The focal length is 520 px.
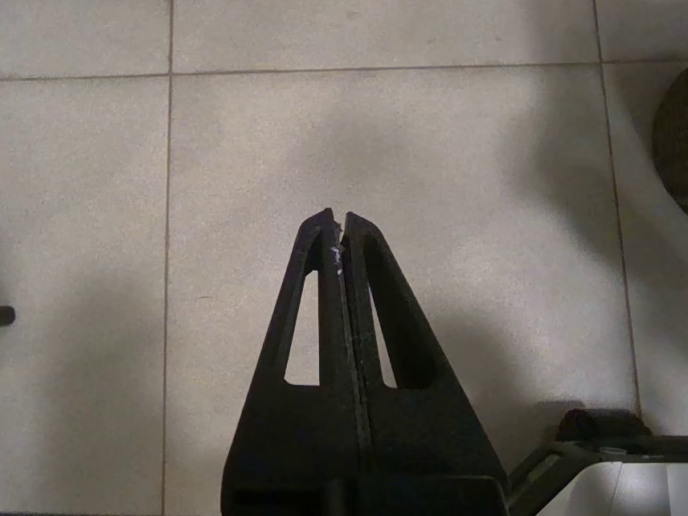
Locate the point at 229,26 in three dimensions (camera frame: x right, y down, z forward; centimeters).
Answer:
(-15.7, -31.7, 70.0)

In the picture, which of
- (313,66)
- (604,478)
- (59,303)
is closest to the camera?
(604,478)

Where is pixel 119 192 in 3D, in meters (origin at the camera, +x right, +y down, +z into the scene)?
(-0.297, -0.087, 0.667)

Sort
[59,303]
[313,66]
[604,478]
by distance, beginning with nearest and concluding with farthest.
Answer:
1. [604,478]
2. [59,303]
3. [313,66]

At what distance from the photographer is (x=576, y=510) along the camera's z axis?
0.432 m

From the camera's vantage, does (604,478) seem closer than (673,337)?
Yes

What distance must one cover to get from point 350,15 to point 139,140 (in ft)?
1.087

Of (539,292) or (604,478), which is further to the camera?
(539,292)

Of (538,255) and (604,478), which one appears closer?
(604,478)

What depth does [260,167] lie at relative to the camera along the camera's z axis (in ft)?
2.251

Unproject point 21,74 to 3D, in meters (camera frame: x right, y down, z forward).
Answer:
(-0.440, -0.251, 0.671)

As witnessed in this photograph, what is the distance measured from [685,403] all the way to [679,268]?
16.8 centimetres

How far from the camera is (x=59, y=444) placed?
62.8cm

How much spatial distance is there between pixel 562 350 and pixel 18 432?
0.692 metres

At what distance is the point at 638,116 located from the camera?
2.390ft

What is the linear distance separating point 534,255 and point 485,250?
63 millimetres

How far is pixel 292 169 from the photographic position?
0.690 m

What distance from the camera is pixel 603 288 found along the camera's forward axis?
2.305 ft

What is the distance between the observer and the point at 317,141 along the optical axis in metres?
0.696

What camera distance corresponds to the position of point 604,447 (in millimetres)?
475

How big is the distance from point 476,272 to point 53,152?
578 millimetres

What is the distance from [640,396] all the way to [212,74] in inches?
27.02

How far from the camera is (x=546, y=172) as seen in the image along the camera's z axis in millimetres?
713
